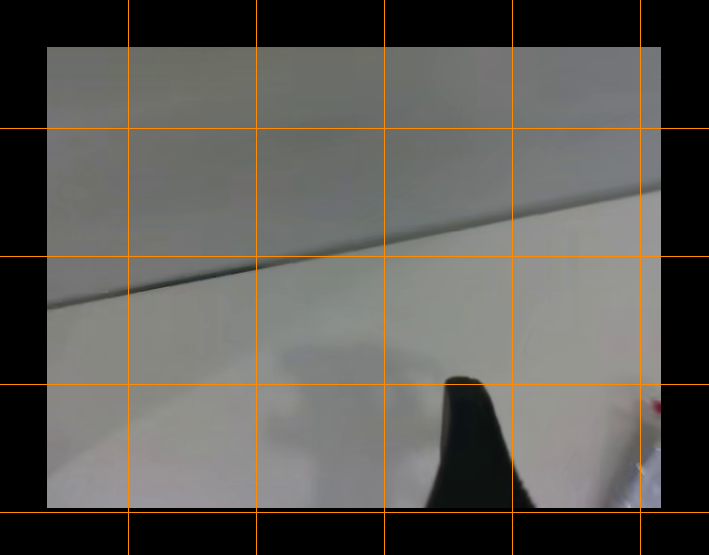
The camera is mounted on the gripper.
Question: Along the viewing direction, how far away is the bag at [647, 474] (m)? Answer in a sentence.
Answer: The camera's distance to the bag at [647, 474] comes out to 0.511 m.

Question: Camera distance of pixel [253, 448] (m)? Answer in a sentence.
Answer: Measured from the camera, pixel [253, 448] is 0.540 m away.

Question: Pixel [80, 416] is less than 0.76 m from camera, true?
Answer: yes

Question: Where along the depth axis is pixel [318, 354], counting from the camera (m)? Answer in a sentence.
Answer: In this image, the depth of pixel [318, 354] is roughly 0.560 m.

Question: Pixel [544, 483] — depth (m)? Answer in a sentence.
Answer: From the lens, pixel [544, 483] is about 0.520 m away.

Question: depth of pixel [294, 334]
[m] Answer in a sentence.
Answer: In camera coordinates, pixel [294, 334] has a depth of 0.567 m.

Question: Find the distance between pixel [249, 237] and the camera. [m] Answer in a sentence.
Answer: From the viewpoint of this photo, pixel [249, 237] is 0.582 m away.

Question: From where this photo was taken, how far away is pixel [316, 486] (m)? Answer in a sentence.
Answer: The z-distance from the camera to pixel [316, 486] is 0.528 m.

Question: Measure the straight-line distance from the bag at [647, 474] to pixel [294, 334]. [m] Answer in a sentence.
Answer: The vector from the bag at [647, 474] to pixel [294, 334] has a length of 0.336 m.

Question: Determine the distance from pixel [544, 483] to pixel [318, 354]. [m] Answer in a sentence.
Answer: Taking depth into account, pixel [544, 483] and pixel [318, 354] are 0.231 m apart.

